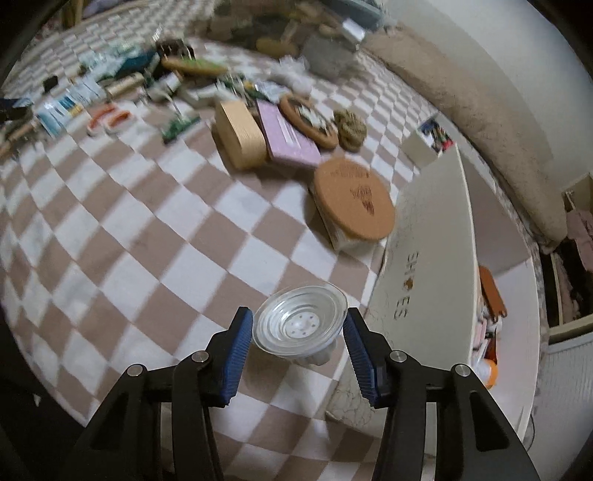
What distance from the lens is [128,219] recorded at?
0.149 m

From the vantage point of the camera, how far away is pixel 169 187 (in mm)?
174

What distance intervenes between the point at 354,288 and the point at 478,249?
0.893 feet

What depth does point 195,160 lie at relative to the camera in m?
0.193

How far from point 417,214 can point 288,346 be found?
0.194m

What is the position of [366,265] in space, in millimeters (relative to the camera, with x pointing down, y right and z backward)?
(10, 69, -228)

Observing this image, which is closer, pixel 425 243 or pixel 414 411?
pixel 414 411

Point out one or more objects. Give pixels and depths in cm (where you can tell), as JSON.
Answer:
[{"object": "white shoe box", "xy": [437, 274], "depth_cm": 14.6}, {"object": "clear plastic suction cup", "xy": [300, 325]}]

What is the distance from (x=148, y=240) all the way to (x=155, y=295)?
0.146 ft

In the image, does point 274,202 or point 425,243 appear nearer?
point 425,243

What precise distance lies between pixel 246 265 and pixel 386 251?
15.3 cm

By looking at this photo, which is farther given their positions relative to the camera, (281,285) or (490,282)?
(490,282)

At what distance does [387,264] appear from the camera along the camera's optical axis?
22.2cm

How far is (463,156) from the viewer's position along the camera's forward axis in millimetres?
215

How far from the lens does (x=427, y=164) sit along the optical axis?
34.0 cm

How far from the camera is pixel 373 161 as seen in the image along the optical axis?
30.2cm

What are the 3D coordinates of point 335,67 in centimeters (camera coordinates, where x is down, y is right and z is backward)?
(-38.4, 7.5, -34.5)

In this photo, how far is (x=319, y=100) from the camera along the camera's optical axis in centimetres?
31.2
